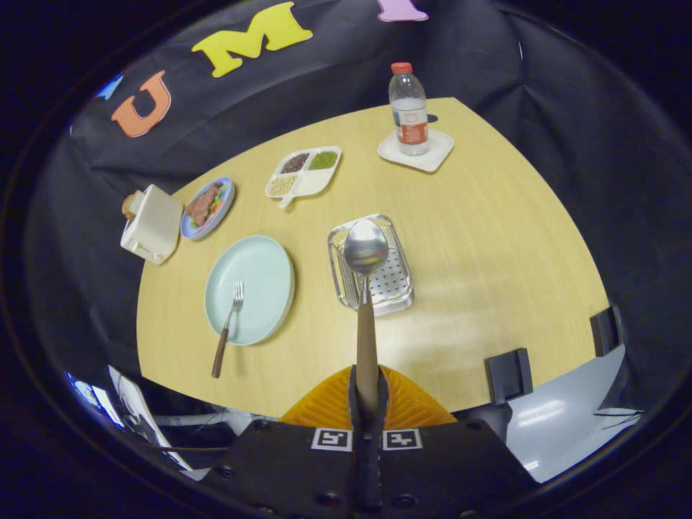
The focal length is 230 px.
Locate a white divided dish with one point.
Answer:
(304, 171)

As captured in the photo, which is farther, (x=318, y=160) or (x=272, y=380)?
(x=318, y=160)

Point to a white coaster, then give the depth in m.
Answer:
[432, 158], 0.370 m

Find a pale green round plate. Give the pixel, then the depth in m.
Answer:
(261, 277), 0.379 m

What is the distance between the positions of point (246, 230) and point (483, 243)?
1.457ft

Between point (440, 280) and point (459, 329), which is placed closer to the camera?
point (459, 329)

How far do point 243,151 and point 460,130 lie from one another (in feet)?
2.569

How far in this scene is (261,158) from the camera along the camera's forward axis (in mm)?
595

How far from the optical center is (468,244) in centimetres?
29.1

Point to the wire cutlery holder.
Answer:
(398, 288)

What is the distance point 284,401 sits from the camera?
0.276 metres

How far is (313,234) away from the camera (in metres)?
0.390

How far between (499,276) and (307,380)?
0.311 meters

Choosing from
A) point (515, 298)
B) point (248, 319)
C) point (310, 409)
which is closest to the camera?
point (310, 409)

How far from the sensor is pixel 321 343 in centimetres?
30.4

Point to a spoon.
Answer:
(366, 249)

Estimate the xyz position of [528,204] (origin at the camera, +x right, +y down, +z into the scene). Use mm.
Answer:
(289, -107, 279)

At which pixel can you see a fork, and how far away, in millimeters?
(228, 324), 336 millimeters

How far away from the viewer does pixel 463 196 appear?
32.6cm

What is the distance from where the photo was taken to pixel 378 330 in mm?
287

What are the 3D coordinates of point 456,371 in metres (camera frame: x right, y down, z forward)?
(0.129, 0.156, 0.225)

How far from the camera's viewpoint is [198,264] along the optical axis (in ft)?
1.544

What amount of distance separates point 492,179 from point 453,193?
0.088m
